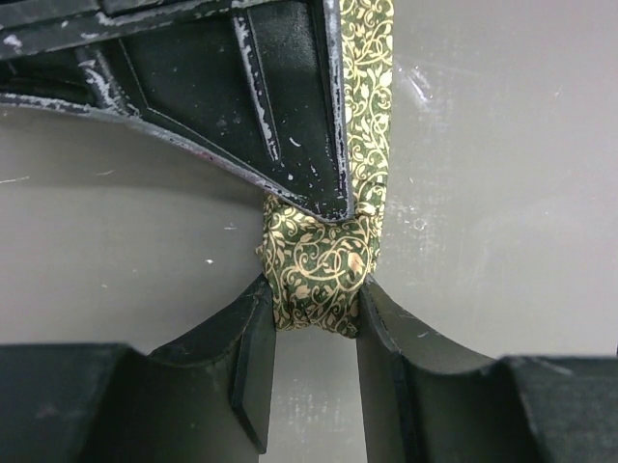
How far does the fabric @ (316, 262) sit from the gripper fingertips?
22 millimetres.

